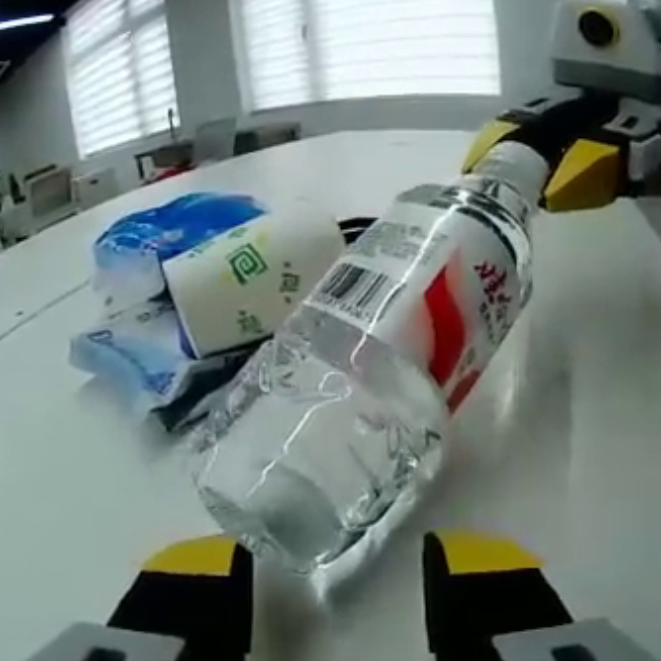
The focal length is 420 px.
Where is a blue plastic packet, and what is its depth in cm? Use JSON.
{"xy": [129, 254], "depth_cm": 26.0}
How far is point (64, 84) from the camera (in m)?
3.193
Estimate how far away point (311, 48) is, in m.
2.136
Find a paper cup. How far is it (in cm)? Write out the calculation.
Position in the image: (234, 285)
Edge pixels: (179, 313), (344, 240)
Apparent span = √((344 − 179)² + (313 − 240)²) = 180 px
Real span ≈ 8.6 cm
Distance = focal length × real span ÷ apparent span = 420 × 8.6 ÷ 180 = 20.1 cm
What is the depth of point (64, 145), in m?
3.624
